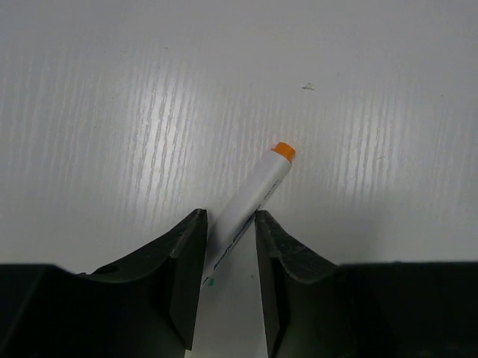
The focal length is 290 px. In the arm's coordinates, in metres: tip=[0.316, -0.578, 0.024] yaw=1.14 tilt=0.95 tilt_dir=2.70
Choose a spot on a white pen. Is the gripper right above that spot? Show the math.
White pen: pixel (254, 190)
Spot straight below the gripper: (229, 215)
Error right in the image ≈ 0.012 m
Error up in the image ≈ 0.012 m
Image right, in the arm's axes = (cos(yaw), sin(yaw)) = (cos(1.14), sin(1.14)) = (0.418, 0.909)
Image up, in the arm's axes = (-sin(yaw), cos(yaw)) = (-0.909, 0.418)
Move = error right × image right + error up × image up = 0.012 × (0.418, 0.909) + 0.012 × (-0.909, 0.418) = (-0.006, 0.016) m
New position = tip + move = (0.316, -0.578) + (-0.006, 0.016) = (0.310, -0.562) m
Length of the move = √((-0.006)² + 0.016²) = 0.017 m
Lined up (within 0.02 m)? 0.017 < 0.02, so yes
